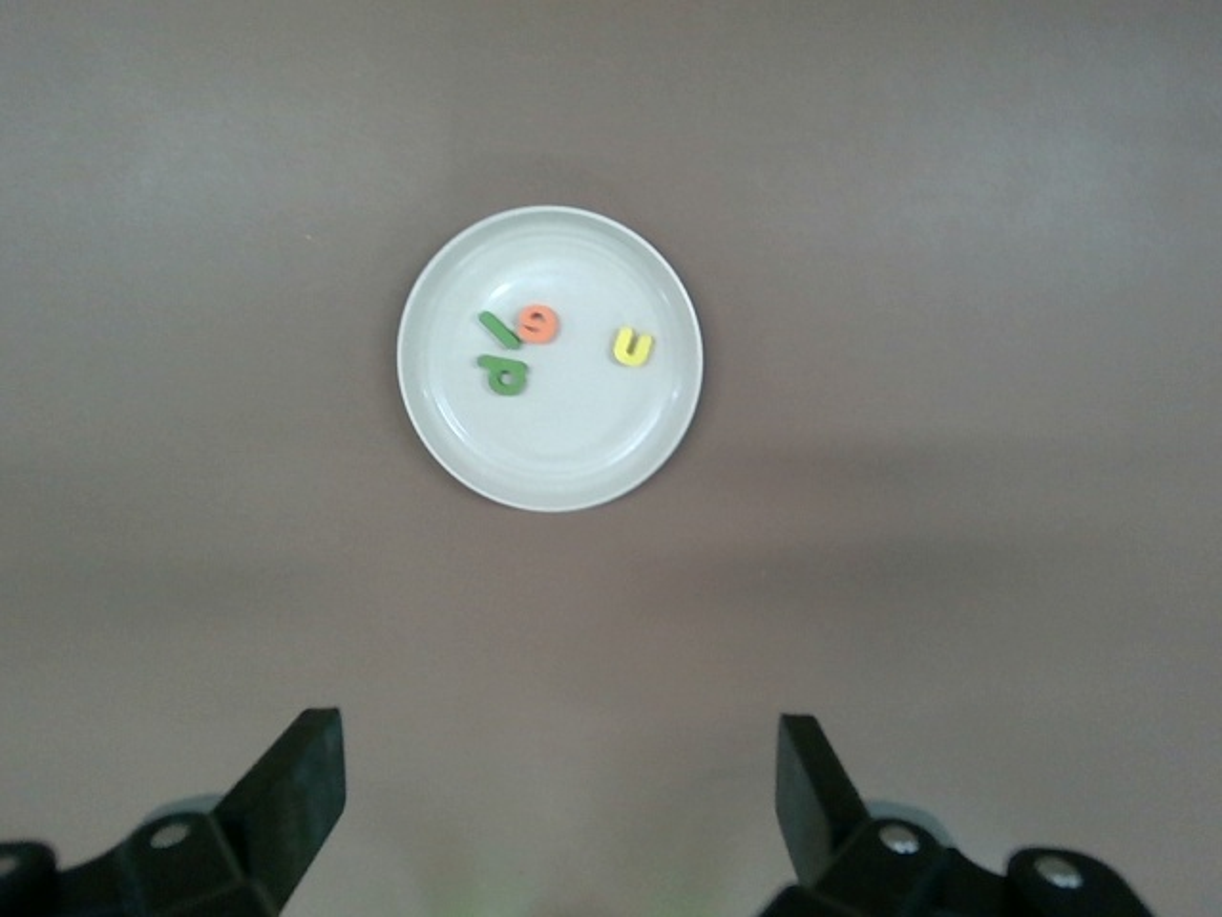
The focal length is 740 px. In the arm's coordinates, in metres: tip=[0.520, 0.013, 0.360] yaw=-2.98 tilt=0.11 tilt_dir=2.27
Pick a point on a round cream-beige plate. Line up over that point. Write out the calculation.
Round cream-beige plate: pixel (571, 430)
Going straight down, the gripper lands at: (565, 439)
Offset right in the picture ≈ 0.004 m
Offset up in the picture ≈ 0.006 m
Picture right, in the arm's axes = (cos(yaw), sin(yaw)) = (cos(-2.98), sin(-2.98)) = (-0.987, -0.161)
Picture up, in the arm's axes = (-sin(yaw), cos(yaw)) = (0.161, -0.987)
Move = offset right · picture right + offset up · picture up = 0.004 · (-0.987, -0.161) + 0.006 · (0.161, -0.987) = (-0.003, -0.007) m
New position = tip + move = (0.520, 0.013) + (-0.003, -0.007) = (0.517, 0.006) m
Distance to move = √((-0.003)² + (-0.007)²) = 0.008 m
Lined up to begin with (within 0.02 m)? 0.008 < 0.02, so yes
